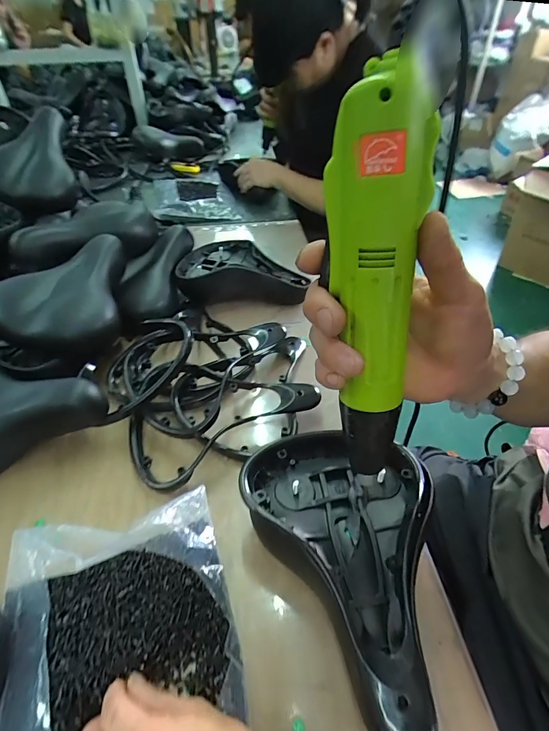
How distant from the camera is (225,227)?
1021 millimetres

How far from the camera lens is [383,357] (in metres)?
0.219

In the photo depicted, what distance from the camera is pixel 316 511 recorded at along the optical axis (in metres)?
0.373

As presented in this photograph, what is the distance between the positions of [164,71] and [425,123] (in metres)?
2.204

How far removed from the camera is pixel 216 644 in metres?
0.329

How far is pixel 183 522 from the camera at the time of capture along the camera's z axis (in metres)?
0.379

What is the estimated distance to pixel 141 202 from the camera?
98.5cm

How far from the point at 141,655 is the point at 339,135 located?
407 mm

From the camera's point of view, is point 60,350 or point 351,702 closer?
point 351,702

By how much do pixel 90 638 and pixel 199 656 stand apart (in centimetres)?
9.2

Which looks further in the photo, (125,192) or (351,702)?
(125,192)

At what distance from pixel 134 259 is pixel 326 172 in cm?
56.3

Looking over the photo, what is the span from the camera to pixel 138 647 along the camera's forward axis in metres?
0.322

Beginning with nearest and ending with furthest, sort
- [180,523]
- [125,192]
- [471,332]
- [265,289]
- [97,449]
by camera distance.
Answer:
[471,332]
[180,523]
[97,449]
[265,289]
[125,192]

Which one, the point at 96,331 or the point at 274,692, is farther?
the point at 96,331

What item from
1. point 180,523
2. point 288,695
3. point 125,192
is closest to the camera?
point 288,695

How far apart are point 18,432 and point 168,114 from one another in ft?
5.265

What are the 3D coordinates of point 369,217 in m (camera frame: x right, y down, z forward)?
(0.049, -0.076, 0.194)

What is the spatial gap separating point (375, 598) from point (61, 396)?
1.240 feet

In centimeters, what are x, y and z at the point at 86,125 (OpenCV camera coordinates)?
(-77.9, -99.2, 157.4)

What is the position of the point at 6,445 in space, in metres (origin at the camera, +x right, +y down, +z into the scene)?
(-0.294, 0.087, 0.417)

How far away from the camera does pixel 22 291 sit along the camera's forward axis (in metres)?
0.518

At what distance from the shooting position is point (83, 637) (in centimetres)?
31.7
